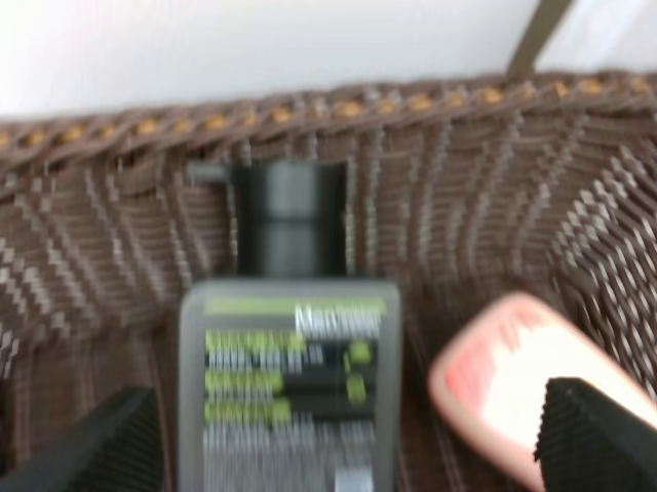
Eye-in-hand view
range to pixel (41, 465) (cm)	8.9
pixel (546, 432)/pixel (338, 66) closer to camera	pixel (546, 432)
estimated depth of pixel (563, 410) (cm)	10.9
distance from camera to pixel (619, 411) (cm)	10.1
